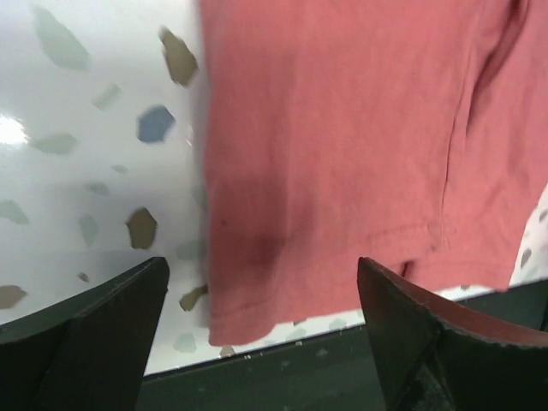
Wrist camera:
Out of point (299, 336) and point (104, 221), which one is the farther away? It would be point (299, 336).
I need to know if point (38, 381) is closer than 0.1 m to the camera. Reply YES or NO. YES
Can you tell how far point (533, 134) is from the camera in m? 0.221 m from the camera.
Find the real distance, not the image one, between point (38, 381) and point (38, 253). (in m) Around 0.081 m.
